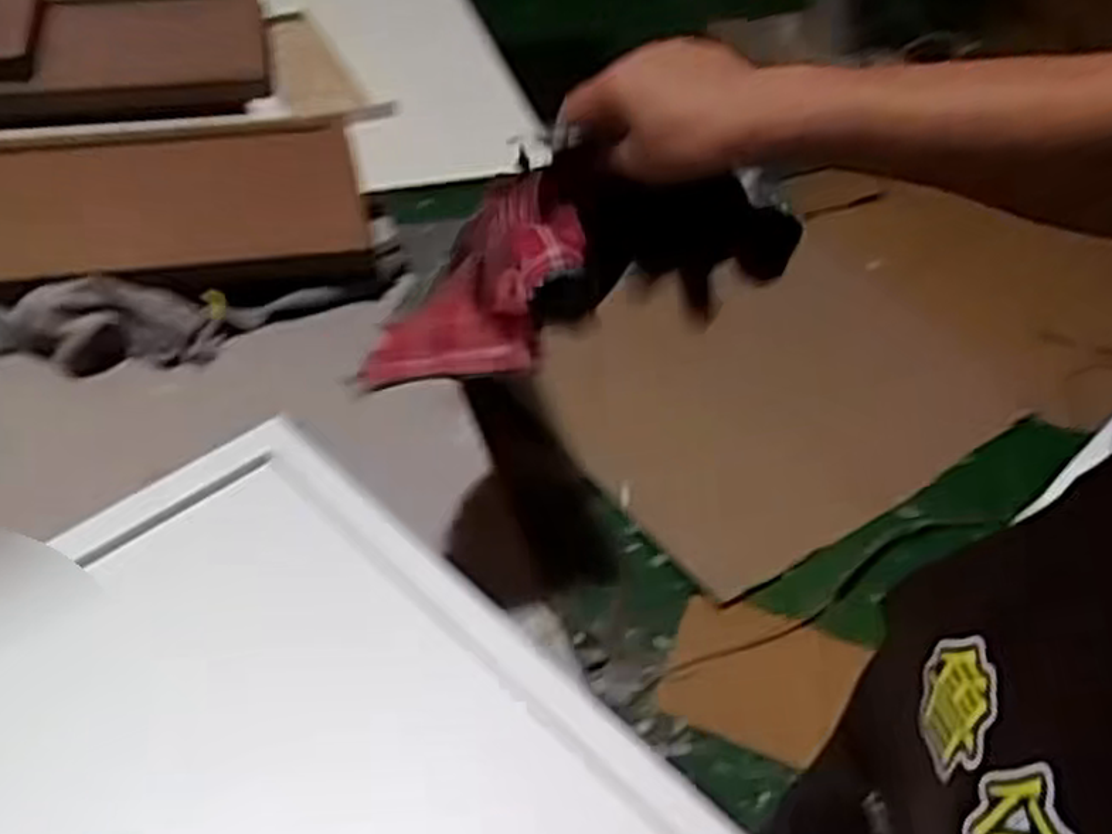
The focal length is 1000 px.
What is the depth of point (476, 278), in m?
0.543
